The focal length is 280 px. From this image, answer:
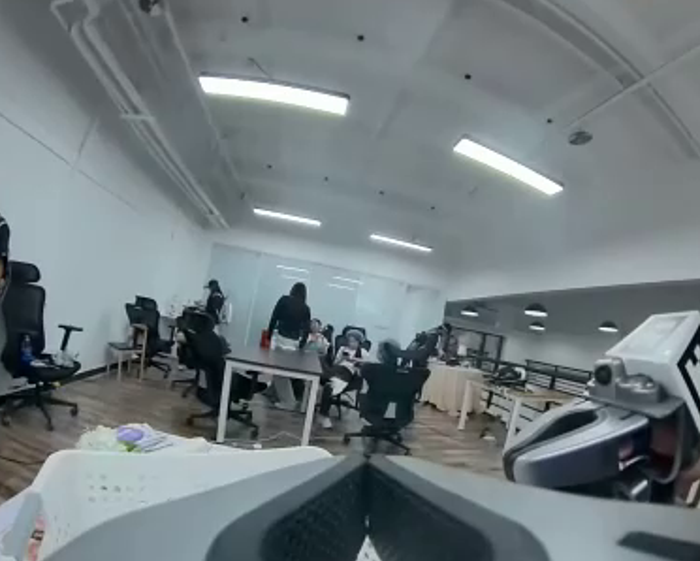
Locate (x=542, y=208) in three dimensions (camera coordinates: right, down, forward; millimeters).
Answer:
(2929, -1184, 3864)

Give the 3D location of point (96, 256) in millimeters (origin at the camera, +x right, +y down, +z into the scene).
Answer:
(-2833, -348, 2621)

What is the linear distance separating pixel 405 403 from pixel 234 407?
1.734 meters

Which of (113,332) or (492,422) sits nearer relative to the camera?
(113,332)

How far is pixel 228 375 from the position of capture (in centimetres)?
208.4

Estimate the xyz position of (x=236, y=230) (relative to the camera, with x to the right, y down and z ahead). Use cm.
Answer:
(-231.5, -105.2, 563.7)

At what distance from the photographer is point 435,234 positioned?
5882mm

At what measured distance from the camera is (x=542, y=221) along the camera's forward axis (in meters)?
3.837

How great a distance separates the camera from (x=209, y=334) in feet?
6.927

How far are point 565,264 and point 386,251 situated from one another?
128.81 inches

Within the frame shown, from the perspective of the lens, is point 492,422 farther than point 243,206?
No

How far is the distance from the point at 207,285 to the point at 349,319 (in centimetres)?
275.7

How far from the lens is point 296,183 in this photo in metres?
5.500

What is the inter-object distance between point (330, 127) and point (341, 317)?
10.780 ft

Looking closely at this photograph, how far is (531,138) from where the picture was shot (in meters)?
2.958

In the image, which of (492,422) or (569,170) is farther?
(492,422)

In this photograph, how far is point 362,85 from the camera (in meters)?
2.861

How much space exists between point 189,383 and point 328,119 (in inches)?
152.91

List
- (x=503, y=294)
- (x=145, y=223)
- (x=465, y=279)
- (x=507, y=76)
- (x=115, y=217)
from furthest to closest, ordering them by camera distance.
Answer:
(x=465, y=279) → (x=503, y=294) → (x=145, y=223) → (x=115, y=217) → (x=507, y=76)

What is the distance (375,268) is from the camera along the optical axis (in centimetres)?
565.2

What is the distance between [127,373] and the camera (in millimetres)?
3051

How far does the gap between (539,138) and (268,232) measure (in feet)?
15.721

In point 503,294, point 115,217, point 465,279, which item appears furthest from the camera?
point 465,279
